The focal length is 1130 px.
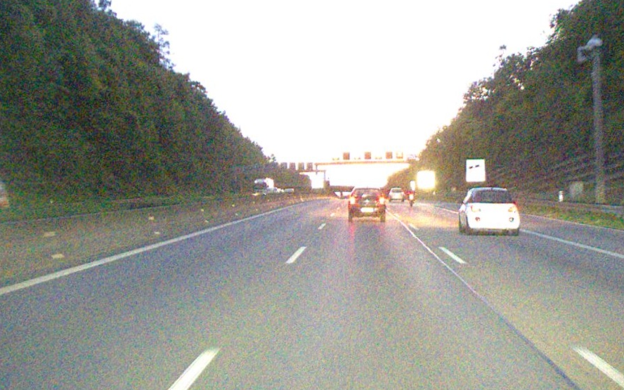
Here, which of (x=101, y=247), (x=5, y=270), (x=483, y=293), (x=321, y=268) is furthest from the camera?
(x=101, y=247)

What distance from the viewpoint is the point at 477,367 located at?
31.4ft

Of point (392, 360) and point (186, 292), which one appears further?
point (186, 292)

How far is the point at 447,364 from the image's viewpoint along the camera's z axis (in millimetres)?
9713

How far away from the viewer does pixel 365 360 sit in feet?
32.8

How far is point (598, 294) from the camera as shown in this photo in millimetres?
15665

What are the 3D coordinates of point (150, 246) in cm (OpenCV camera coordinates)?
(-395, 119, 2815)

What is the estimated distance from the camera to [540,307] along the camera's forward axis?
1414 cm

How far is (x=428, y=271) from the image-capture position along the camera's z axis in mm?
20044

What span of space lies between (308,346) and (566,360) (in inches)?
96.7

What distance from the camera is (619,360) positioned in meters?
9.99

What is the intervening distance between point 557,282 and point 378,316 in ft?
18.3

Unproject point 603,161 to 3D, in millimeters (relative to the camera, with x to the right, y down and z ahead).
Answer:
(17336, -1912, 66500)

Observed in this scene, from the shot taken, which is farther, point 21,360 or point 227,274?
point 227,274

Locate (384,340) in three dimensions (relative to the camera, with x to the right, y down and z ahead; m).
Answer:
(0.72, 1.37, 11.24)

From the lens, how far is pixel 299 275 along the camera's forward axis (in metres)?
19.5

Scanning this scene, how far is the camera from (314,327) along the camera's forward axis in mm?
12290

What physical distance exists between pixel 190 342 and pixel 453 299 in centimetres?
522

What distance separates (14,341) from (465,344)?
14.5ft

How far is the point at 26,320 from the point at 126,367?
3738mm

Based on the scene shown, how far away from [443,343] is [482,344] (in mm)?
406

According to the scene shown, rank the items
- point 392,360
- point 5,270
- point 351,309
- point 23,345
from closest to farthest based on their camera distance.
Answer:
point 392,360, point 23,345, point 351,309, point 5,270

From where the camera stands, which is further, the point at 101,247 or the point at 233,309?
the point at 101,247
